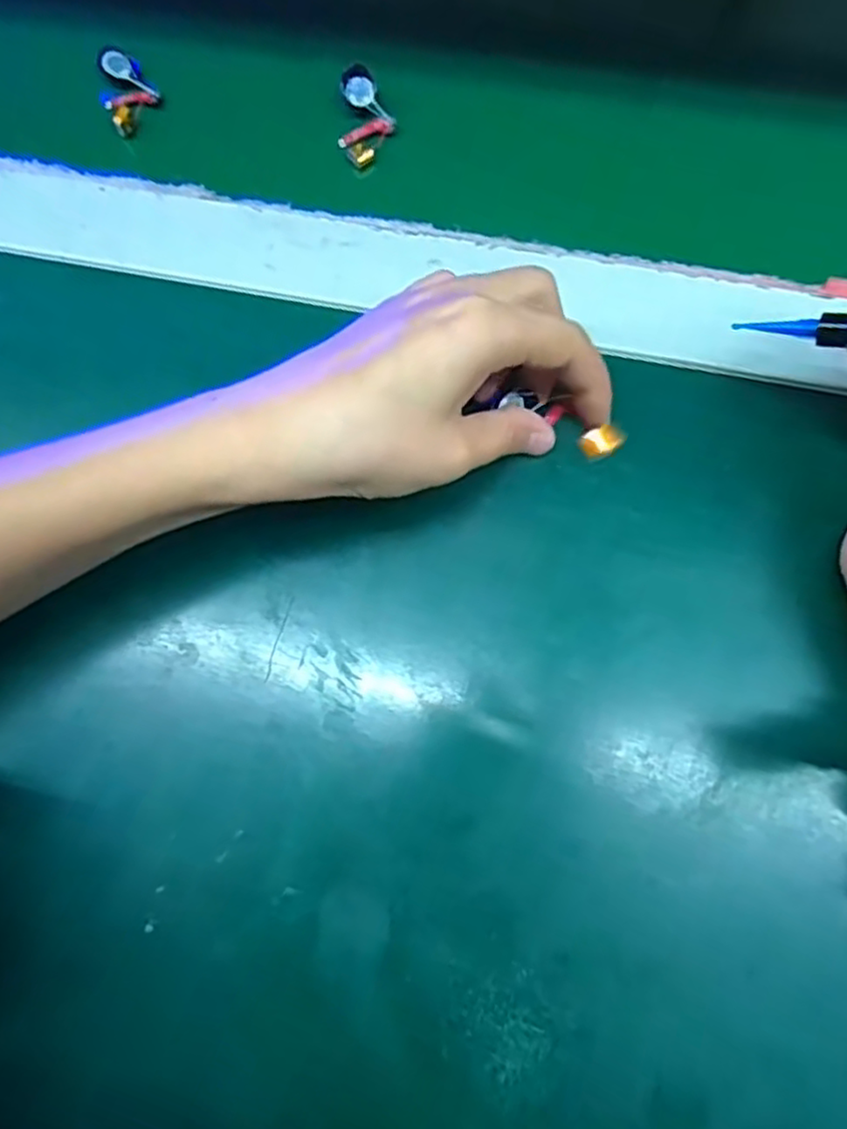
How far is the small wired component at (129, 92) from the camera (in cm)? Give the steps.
Edge pixels: (107, 46), (153, 109)
Actual size ≈ 3.6 cm
Size in the image = √((153 − 107)² + (109 − 46)²) = 78 px
Focal length ≈ 700 px
Distance from the camera = focal length × actual size ÷ size in the image = 700 × 3.6 ÷ 78 = 32.3 cm
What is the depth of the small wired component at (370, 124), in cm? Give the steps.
Edge pixels: (362, 64), (360, 171)
Actual size ≈ 4.7 cm
Size in the image = √((362 − 360)² + (171 − 64)²) = 107 px
Distance from the camera = focal length × actual size ÷ size in the image = 700 × 4.7 ÷ 107 = 30.7 cm
